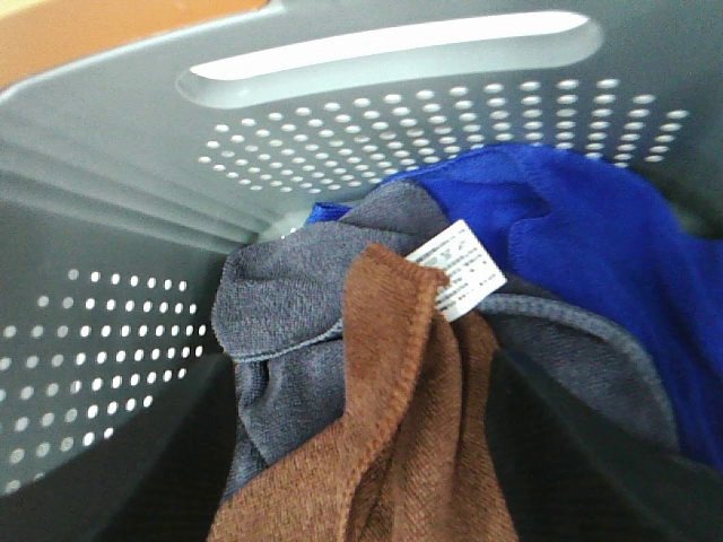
- Looking at the image, how far left or right of the fingertips is the orange strip? (in millimetres) Positive means right.
= -73
- how far is the grey perforated basket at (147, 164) away from the gripper tips
(in millimetres)
= 131
- What forward advance puts the fingertips level with the orange strip? (in millimetres)
= 41
- Tell me whether the hand should shift up or down, as the wrist camera sees it, to point at the orange strip.
= up
